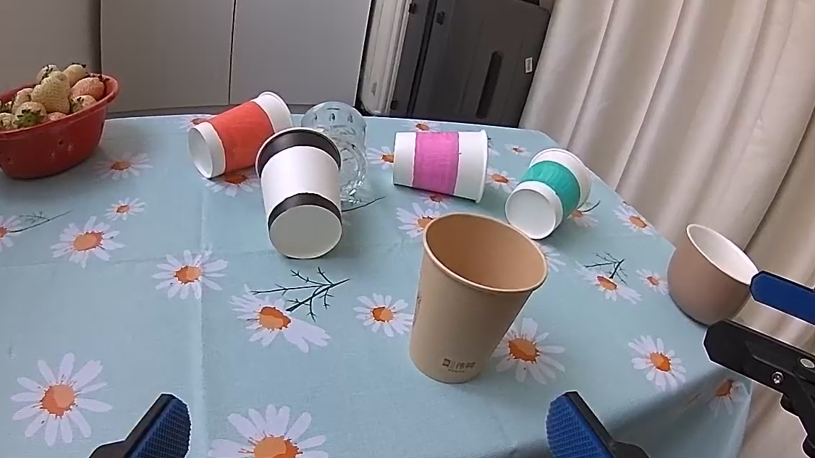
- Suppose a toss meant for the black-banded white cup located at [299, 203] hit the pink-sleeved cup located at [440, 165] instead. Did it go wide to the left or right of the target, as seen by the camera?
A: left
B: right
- B
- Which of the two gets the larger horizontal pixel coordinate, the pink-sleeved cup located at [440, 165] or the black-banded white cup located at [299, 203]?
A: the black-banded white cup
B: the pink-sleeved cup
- B
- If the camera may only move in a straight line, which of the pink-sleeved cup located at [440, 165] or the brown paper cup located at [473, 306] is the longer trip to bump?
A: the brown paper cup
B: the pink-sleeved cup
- B
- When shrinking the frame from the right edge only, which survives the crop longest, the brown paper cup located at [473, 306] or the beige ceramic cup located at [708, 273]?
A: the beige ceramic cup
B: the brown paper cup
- B
